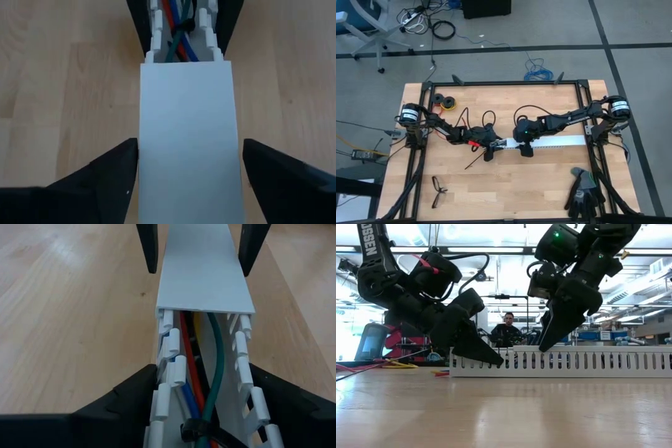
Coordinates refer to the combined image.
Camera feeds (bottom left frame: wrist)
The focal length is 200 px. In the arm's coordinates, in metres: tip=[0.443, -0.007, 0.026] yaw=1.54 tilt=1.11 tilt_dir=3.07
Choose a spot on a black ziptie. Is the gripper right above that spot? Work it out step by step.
Black ziptie: at (198, 430)
Where the gripper would land: (202, 372)
Gap right in the picture ~ -0.004 m
Gap up in the picture ~ -0.030 m
Picture right, in the arm's axes = (cos(yaw), sin(yaw)) = (cos(1.54), sin(1.54)) = (0.031, 1.000)
Picture up, in the arm's axes = (-sin(yaw), cos(yaw)) = (-1.000, 0.031)
Move = gap right * picture right + gap up * picture up = -0.004 * (0.031, 1.000) + (-0.030) * (-1.000, 0.031) = (0.030, -0.005) m
Target = tip + move = (0.443, -0.007) + (0.030, -0.005) = (0.473, -0.012) m
Length of the move = sqrt(0.030**2 + (-0.005)**2) = 0.030 m
Lined up (within 0.02 m)? 0.030 >= 0.02, so no
